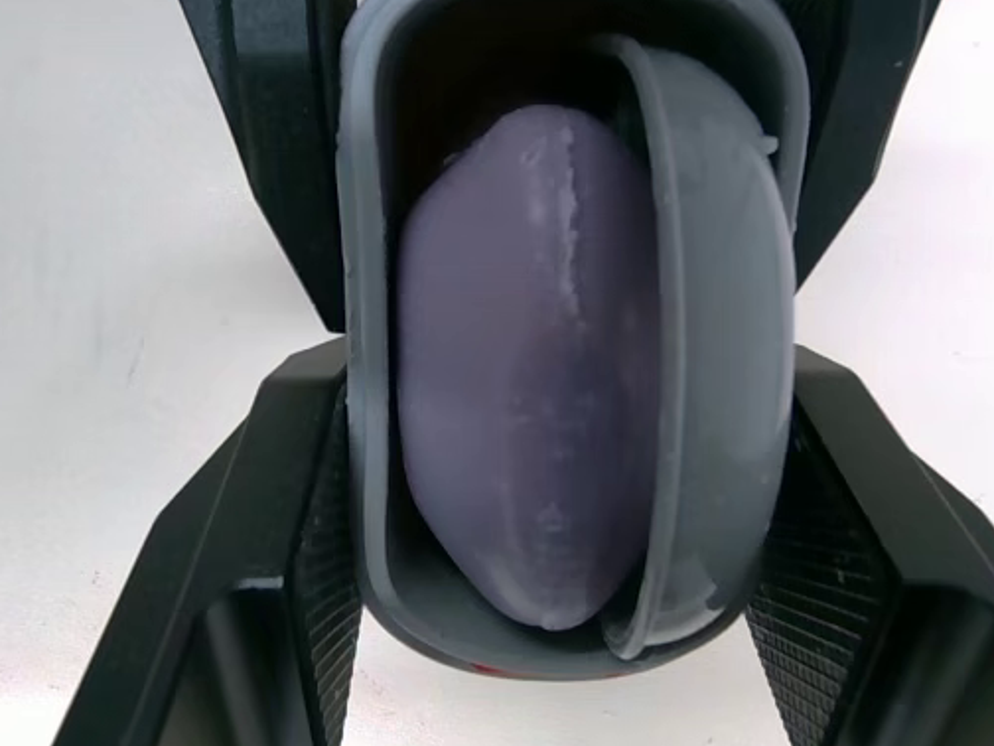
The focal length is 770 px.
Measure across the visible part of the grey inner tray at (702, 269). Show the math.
Actual size ≈ 4.7 cm
Opposite edges: (696, 629), (706, 69)
Size in pixels = √((706 − 696)² + (629 − 69)²) = 560 px
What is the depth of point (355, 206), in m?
0.064
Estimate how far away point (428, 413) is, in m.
0.062
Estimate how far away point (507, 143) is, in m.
0.061
